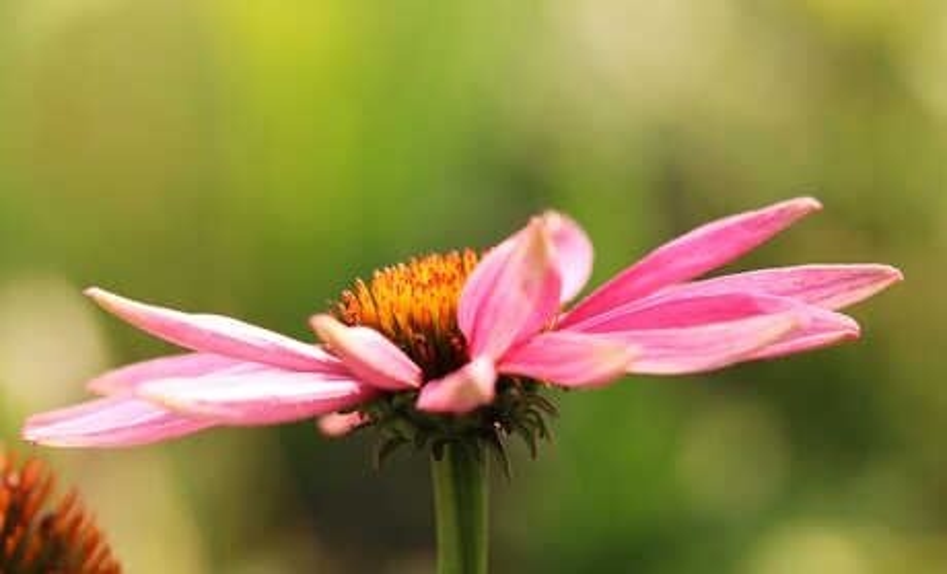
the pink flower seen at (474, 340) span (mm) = 98
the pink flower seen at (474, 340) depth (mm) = 266
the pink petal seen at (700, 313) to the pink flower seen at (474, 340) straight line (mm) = 26
